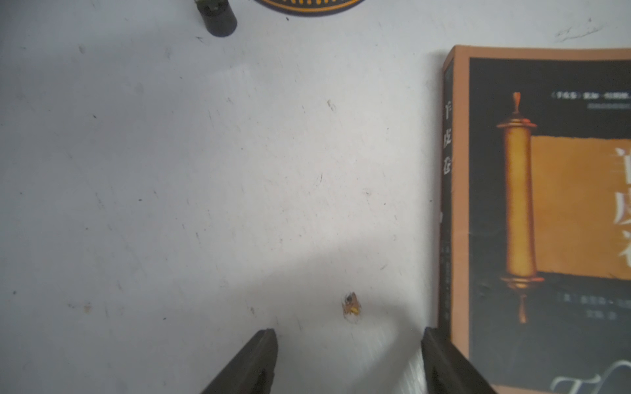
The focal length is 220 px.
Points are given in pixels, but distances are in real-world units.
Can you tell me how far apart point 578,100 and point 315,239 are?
0.147 metres

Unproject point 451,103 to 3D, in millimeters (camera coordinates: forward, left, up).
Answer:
(114, -64, 49)

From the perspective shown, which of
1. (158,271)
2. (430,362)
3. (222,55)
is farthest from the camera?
(222,55)

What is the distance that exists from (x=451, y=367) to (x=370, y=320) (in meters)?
0.040

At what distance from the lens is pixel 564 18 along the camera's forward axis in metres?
0.142

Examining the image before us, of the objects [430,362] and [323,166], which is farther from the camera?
[323,166]

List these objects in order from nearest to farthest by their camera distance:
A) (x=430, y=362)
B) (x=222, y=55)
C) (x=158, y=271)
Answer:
(x=430, y=362) < (x=158, y=271) < (x=222, y=55)

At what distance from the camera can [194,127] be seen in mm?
123

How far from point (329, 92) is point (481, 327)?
13.3 centimetres

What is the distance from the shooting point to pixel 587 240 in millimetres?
99

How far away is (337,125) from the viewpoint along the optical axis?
0.125 metres

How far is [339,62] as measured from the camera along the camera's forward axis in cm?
13.3

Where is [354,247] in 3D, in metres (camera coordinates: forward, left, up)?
(0.112, -0.014, -0.020)

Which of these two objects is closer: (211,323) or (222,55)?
(211,323)

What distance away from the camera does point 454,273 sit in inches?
3.89

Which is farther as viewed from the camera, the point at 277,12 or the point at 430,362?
the point at 277,12

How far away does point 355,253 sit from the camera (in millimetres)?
111

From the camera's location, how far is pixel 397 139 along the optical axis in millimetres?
124

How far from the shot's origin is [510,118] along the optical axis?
0.356 ft

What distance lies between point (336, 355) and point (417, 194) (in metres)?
0.085

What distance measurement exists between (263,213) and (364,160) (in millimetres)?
60

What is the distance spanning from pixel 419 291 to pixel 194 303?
0.110m

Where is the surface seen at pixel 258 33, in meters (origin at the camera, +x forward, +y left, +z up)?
(0.132, 0.041, 0.097)
